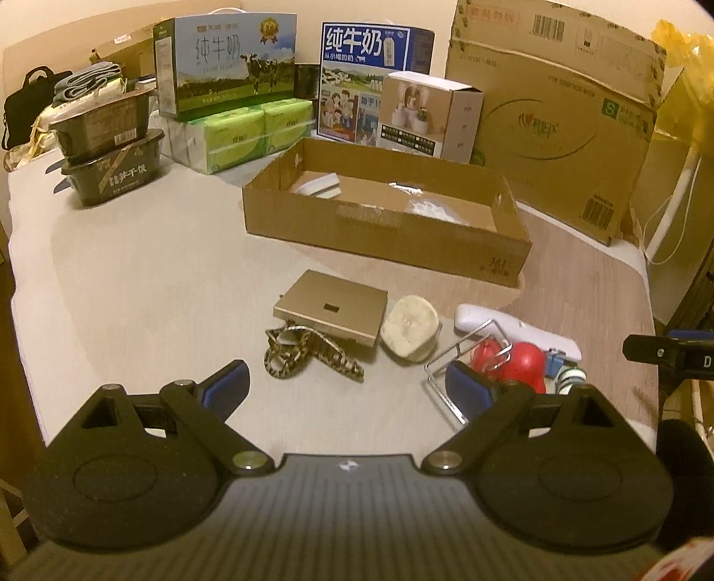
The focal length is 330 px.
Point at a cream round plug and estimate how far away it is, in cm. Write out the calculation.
Position in the image: (411, 331)
Opposite edges: (394, 357), (430, 303)
Size in pixels = sqrt((430 - 394)^2 + (357 - 303)^2) = 65 px
Physical size ≈ 5.3 cm
Depth = focal length * physical size / size in pixels = 330 * 5.3 / 65 = 26.9 cm
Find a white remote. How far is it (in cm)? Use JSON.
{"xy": [518, 329], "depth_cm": 28.9}
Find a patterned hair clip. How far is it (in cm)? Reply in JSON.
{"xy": [308, 353], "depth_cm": 27.4}
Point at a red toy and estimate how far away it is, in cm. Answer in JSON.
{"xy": [518, 360], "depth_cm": 23.7}
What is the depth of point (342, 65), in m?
0.58
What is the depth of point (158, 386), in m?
0.23
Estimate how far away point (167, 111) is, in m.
0.50
